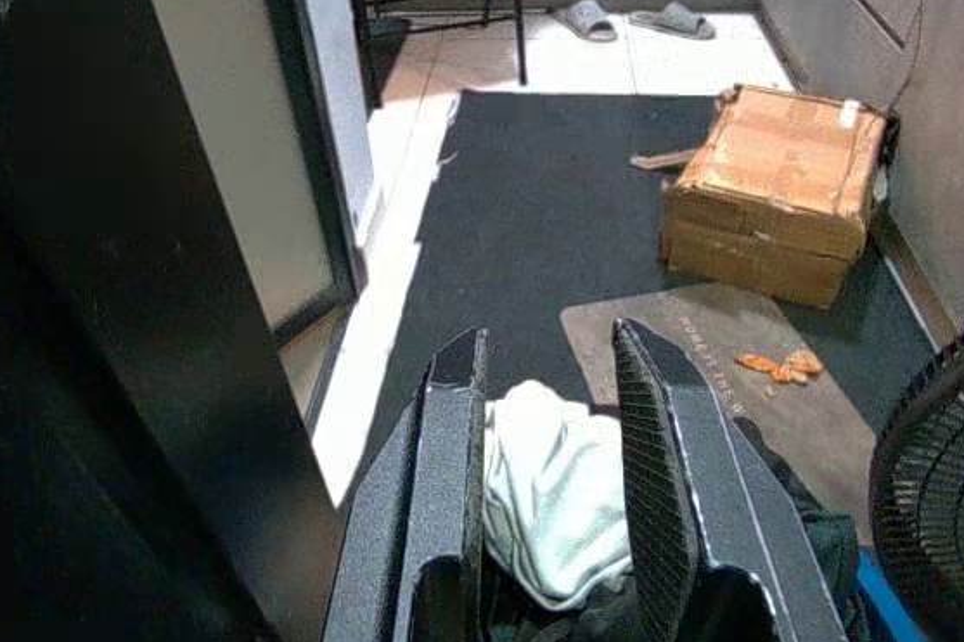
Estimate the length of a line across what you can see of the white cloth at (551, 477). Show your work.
Physical size: about 12.3 cm
Edge pixels: (544, 385), (562, 611)
Size in the image = sqrt((562 - 544)^2 + (611 - 385)^2) = 227 px
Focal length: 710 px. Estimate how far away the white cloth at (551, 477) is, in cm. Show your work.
Distance from the camera = focal length * physical size / size in the image = 710 * 12.3 / 227 = 38.5 cm
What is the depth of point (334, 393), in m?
1.077
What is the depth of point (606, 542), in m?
0.364
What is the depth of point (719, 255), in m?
1.174
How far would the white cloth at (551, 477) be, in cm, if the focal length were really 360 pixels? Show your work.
Distance from the camera = focal length * physical size / size in the image = 360 * 12.3 / 227 = 19.5 cm
